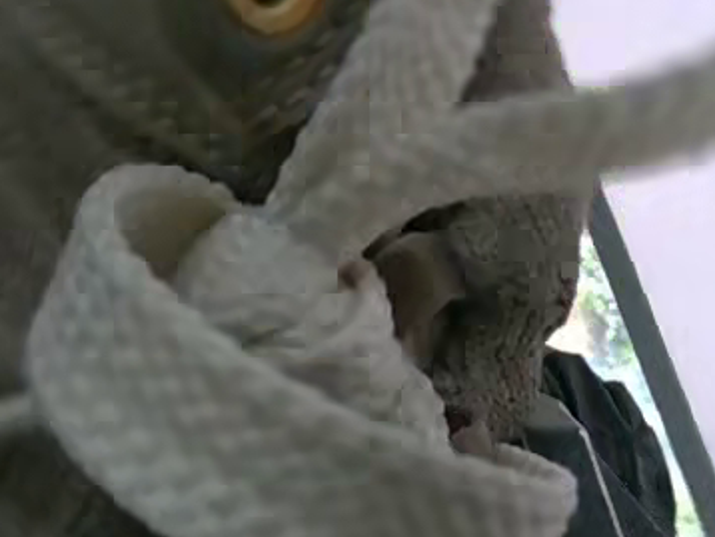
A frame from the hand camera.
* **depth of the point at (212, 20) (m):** 0.07
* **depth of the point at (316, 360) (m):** 0.06
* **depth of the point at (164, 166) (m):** 0.07
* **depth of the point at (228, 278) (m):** 0.06
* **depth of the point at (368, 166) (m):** 0.06
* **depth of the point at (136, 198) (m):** 0.07
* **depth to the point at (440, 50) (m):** 0.06
